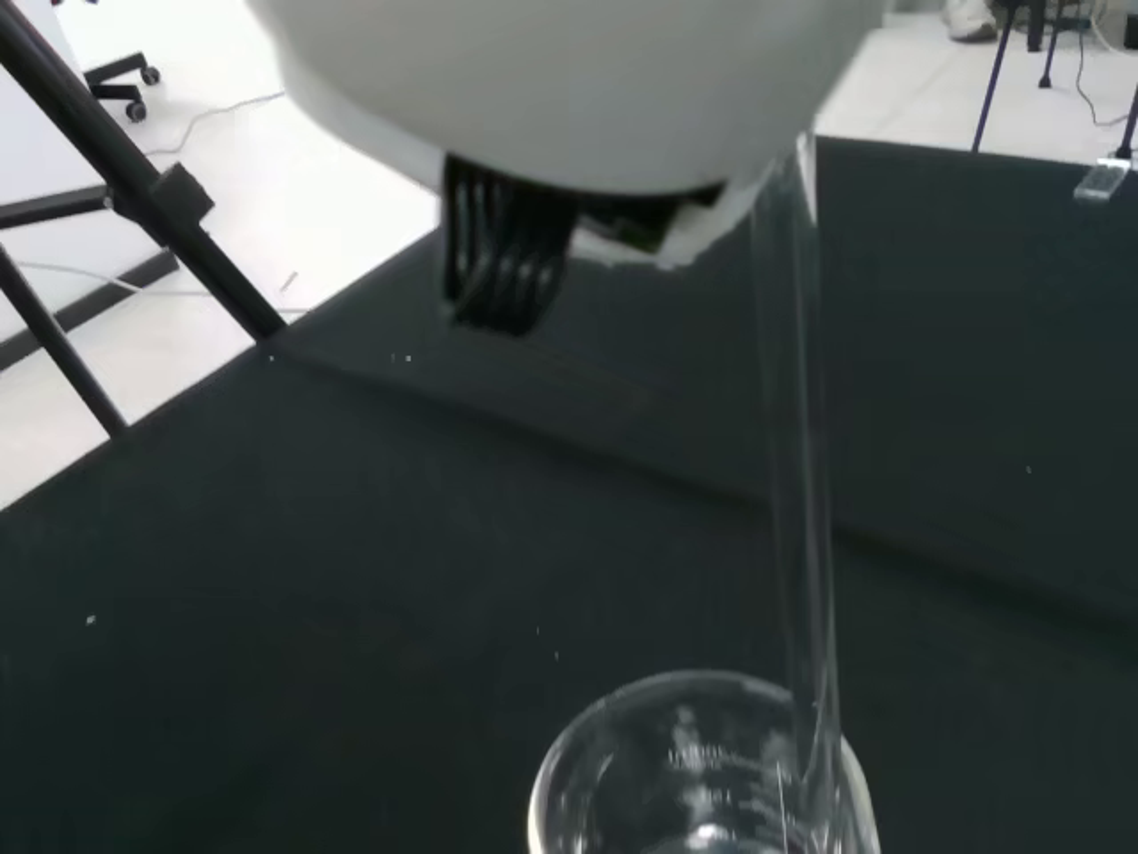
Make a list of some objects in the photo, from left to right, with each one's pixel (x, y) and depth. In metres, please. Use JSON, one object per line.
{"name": "office chair", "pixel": [98, 79], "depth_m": 3.564}
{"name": "clear glass beaker", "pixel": [694, 760], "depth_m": 0.252}
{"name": "clear plastic piece", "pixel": [1105, 178], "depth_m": 0.597}

